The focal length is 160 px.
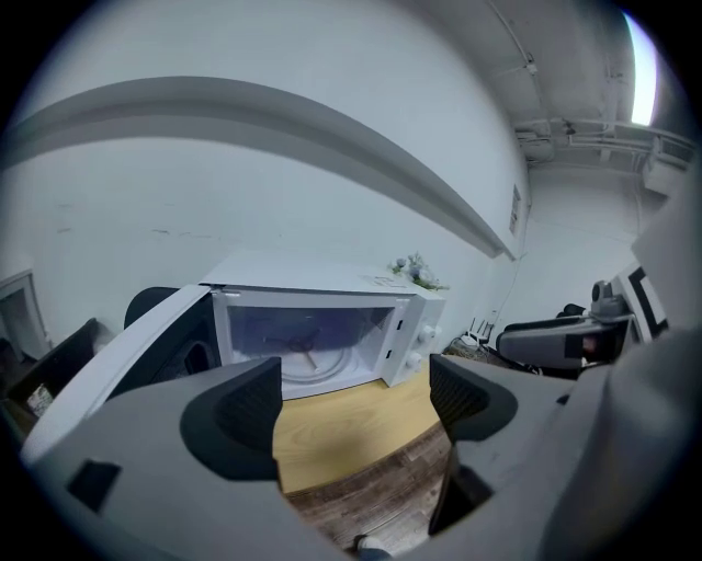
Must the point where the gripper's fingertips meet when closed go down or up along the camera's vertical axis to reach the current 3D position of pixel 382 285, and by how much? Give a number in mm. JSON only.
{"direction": "up", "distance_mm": 41}

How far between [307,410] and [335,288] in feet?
0.83

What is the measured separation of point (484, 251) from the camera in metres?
1.45

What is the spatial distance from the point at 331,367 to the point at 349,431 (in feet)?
0.46

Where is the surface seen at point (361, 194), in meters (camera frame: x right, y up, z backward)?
(0.032, 0.380, -0.689)

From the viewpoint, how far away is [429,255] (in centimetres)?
101.4

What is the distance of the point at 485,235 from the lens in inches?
51.67

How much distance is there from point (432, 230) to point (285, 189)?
866 millimetres

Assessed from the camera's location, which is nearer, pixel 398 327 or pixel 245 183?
pixel 398 327

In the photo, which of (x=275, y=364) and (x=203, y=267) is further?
(x=203, y=267)

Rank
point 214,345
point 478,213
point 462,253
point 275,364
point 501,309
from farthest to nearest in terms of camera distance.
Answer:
point 501,309, point 462,253, point 478,213, point 214,345, point 275,364

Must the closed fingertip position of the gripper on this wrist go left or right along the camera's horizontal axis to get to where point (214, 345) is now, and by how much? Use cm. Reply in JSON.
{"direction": "left", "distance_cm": 17.7}

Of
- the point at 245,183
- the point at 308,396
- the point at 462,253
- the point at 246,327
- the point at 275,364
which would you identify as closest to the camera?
the point at 275,364

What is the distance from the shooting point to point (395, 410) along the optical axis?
30.7 centimetres

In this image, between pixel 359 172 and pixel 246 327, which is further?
pixel 359 172

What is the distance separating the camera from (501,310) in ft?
6.60

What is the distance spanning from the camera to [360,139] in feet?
1.80

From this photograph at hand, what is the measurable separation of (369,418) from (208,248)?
0.70m

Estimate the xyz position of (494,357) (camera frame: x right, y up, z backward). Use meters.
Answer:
(2.085, -1.175, -1.894)

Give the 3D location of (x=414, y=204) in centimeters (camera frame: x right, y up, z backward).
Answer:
(33.3, 41.9, -84.6)

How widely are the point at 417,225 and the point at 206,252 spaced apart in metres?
1.01

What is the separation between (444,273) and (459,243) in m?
0.28

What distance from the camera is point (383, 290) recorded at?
0.29 m

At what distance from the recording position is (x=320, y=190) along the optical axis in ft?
1.98

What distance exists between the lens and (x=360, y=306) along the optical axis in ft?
0.89

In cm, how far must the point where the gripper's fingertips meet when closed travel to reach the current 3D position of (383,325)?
24.4

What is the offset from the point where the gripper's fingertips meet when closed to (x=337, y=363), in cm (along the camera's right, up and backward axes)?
(-4.8, -14.5, -25.4)
